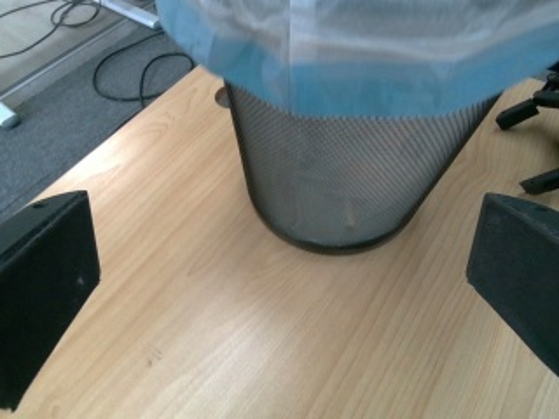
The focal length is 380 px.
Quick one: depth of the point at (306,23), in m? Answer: around 0.148 meters
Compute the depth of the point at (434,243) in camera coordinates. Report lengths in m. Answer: around 0.390 meters
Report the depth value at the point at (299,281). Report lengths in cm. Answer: around 36.8 centimeters
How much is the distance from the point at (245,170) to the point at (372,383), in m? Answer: around 0.215 meters
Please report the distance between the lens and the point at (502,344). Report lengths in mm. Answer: around 336 millimeters
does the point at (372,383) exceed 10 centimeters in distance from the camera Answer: yes
